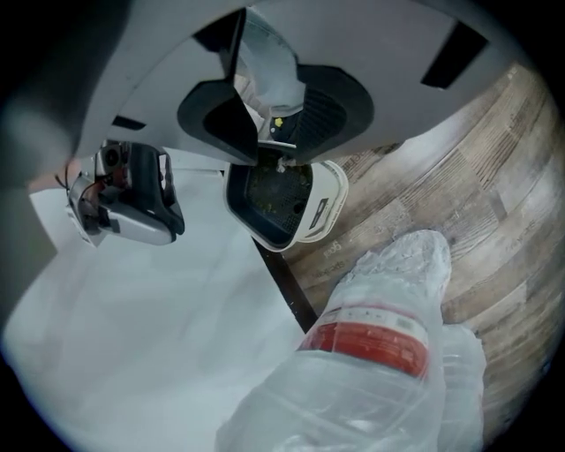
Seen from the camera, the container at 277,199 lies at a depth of 29 cm.
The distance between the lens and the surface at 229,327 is 27 cm.
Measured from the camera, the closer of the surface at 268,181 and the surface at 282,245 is the surface at 282,245.
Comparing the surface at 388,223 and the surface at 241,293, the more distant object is the surface at 241,293.
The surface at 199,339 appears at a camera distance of 22 cm.
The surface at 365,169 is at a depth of 26 cm.
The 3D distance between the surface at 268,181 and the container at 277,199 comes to 5 cm.
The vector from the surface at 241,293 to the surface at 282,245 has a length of 22 cm.
